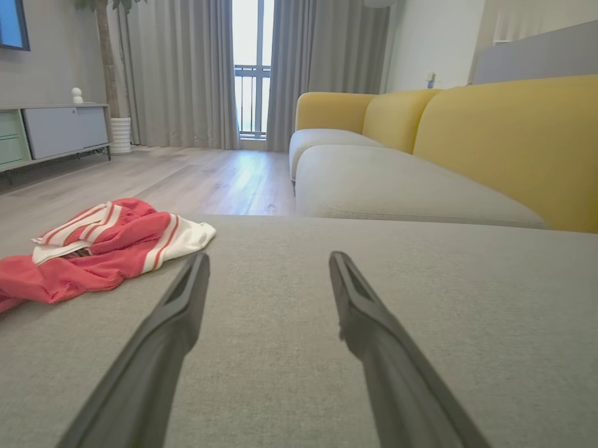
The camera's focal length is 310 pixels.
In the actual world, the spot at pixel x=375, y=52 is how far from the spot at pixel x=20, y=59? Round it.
about 3.3 meters
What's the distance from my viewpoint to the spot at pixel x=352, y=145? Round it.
about 1.7 meters
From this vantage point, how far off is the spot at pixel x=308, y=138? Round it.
about 2.0 meters
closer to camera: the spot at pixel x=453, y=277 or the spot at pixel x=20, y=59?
the spot at pixel x=453, y=277
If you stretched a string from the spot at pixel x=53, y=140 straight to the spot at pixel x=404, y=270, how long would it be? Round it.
about 2.6 meters
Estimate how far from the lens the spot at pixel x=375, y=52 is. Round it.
about 3.6 meters
